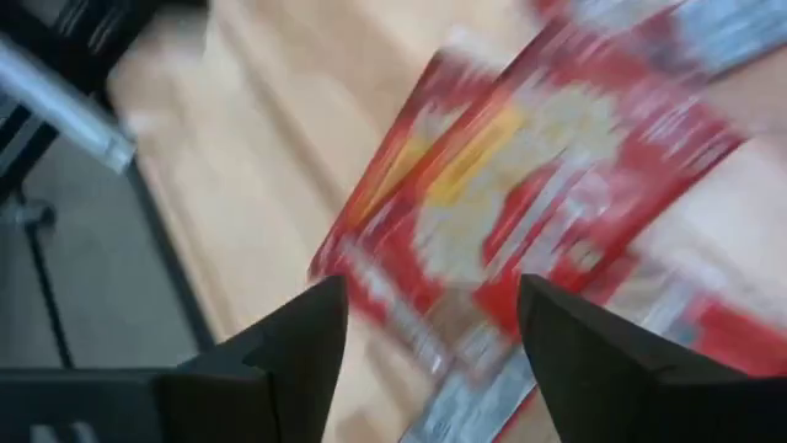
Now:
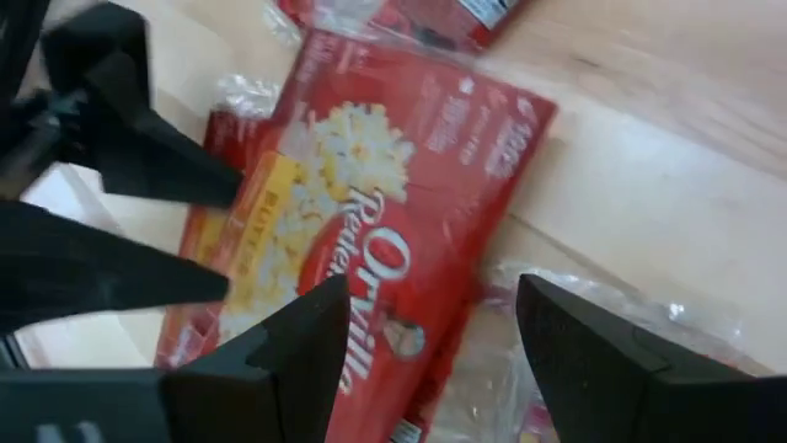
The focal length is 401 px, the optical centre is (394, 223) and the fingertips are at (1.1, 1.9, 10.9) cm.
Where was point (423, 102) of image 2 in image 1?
[646, 107]
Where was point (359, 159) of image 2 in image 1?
[582, 128]
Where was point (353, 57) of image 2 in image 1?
[594, 54]
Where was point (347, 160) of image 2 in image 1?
[571, 126]
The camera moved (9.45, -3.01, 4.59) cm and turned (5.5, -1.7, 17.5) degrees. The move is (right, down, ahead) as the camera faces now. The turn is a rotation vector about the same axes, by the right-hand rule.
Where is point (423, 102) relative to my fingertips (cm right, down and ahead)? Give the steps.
Match in image 1: (646, 107)
Lens distortion: small
Without the rotation = (646, 107) rotated by (-5.5, 1.7, -17.5) degrees = (614, 75)
Disparity in x = 614 − 423 = 191 px
Pixels from centre = 614 − 394 = 220 px
Depth = (focal length × move right − pixels from centre × move ahead) / disparity = (401 × 9.45 − 220 × 4.59) / 191 = (3789.45 − 1009.8) / 191 = 2779.65 / 191 = 14.6 cm
Right of the camera = (x − centre x) × depth / focal length = (423 − 394) × 14.6 / 401 = 1.1 cm
Down from the camera = (y − centre y) × depth / focal length = (102 − 223) × 14.6 / 401 = -4.4 cm
Offset = (right, down, depth) − fingertips = (1.1, -4.4, 14.6) − (1.1, 1.9, 10.9) = (0.0, -6.3, 3.7) cm
Between the fingers? no
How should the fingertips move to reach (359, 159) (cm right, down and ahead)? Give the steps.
Match in image 1: (582, 128)
Lens distortion: small
Without the rotation = (582, 128) rotated by (-5.5, 1.7, -17.5) degrees = (560, 113)
Disparity in x = 560 − 359 = 201 px
Pixels from centre = 560 − 394 = 166 px
Depth = (focal length × move right − pixels from centre × move ahead) / disparity = (401 × 9.45 − 166 × 4.59) / 201 = (3789.45 − 761.94) / 201 = 3027.51 / 201 = 15.1 cm
Right of the camera = (x − centre x) × depth / focal length = (359 − 394) × 15.1 / 401 = -1.3 cm
Down from the camera = (y − centre y) × depth / focal length = (159 − 223) × 15.1 / 401 = -2.4 cm
Offset = (right, down, depth) − fingertips = (-1.3, -2.4, 15.1) − (1.1, 1.9, 10.9) = (-2.4, -4.3, 4.2) cm
Between the fingers? no
